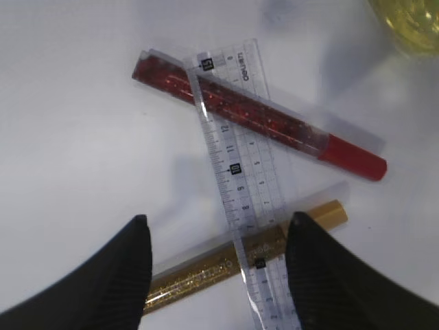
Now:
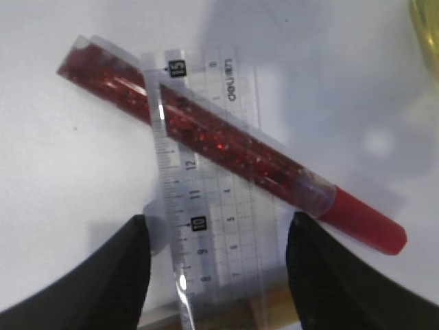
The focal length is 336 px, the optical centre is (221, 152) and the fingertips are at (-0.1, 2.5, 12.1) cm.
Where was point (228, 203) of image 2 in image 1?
[253, 152]
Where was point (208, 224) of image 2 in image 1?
[242, 168]
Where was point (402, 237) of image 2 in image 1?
[383, 165]
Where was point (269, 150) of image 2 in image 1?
[276, 113]
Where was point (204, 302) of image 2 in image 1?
[246, 225]
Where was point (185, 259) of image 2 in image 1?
[230, 195]
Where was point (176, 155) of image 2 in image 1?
[214, 123]
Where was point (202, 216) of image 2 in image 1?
[237, 163]
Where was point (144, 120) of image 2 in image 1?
[189, 102]
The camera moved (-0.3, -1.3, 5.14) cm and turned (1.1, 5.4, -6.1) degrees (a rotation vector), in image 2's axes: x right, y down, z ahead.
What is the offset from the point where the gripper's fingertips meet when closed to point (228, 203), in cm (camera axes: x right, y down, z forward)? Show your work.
In image 1: (253, 152)
Lens distortion: small
With the camera's turn undone = (253, 152) rotated by (-1.1, -5.4, 6.1) degrees = (221, 160)
Parallax in y = 160 - 203 = -43 px
Pixels from centre = 160 - 152 = 8 px
Depth = (focal length × move down - pixels from centre × move ahead) / parallax = (336 × (-1.3) - 8 × 5.14) / (-43) = (-436.8 - 41.12) / (-43) = -477.92 / (-43) = 11.1 cm
Right of the camera = (x - centre x) × depth / focal length = (228 - 221) × 11.1 / 336 = 0.2 cm
Down from the camera = (y - centre y) × depth / focal length = (203 - 152) × 11.1 / 336 = 1.7 cm
From the fingertips = (right, down, depth) - fingertips = (0.2, 1.7, 11.1) - (-0.1, 2.5, 12.1) = (0.3, -0.8, -1.0) cm
If I closed now, would that point be between the fingertips? maybe
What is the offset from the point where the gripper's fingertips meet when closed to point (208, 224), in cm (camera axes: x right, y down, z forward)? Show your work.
In image 1: (242, 168)
Lens distortion: small
With the camera's turn undone = (242, 168) rotated by (-1.1, -5.4, 6.1) degrees = (208, 175)
Parallax in y = 175 - 224 = -49 px
Pixels from centre = 175 - 152 = 23 px
Depth = (focal length × move down - pixels from centre × move ahead) / parallax = (336 × (-1.3) - 23 × 5.14) / (-49) = (-436.8 - 118.22) / (-49) = -555.02 / (-49) = 11.3 cm
Right of the camera = (x - centre x) × depth / focal length = (208 - 221) × 11.3 / 336 = -0.4 cm
Down from the camera = (y - centre y) × depth / focal length = (224 - 152) × 11.3 / 336 = 2.4 cm
From the fingertips = (right, down, depth) - fingertips = (-0.4, 2.4, 11.3) - (-0.1, 2.5, 12.1) = (-0.3, -0.1, -0.8) cm
If I closed now, would that point be between the fingertips? yes
